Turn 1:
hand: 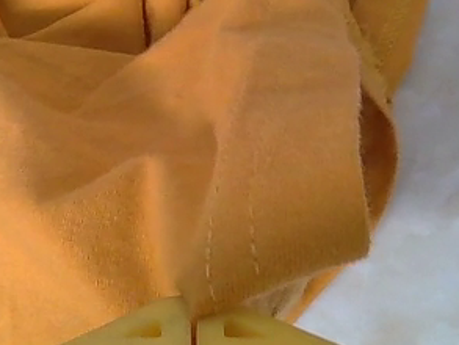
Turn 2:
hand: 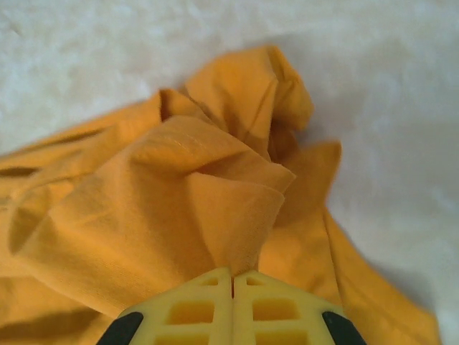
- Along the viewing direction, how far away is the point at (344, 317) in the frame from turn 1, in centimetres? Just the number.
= 23.9
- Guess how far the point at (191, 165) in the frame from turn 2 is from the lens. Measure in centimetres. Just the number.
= 13.6
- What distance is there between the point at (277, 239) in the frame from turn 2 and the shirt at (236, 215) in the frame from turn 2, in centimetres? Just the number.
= 7.5
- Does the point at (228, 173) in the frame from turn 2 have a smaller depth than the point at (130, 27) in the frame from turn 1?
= Yes.
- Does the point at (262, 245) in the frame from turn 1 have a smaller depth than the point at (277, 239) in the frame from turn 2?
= Yes.
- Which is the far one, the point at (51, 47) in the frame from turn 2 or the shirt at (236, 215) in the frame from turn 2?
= point at (51, 47) in the frame from turn 2
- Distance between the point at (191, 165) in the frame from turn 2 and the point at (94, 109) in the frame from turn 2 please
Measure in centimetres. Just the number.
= 15.4
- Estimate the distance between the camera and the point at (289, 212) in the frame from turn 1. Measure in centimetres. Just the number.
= 9.5
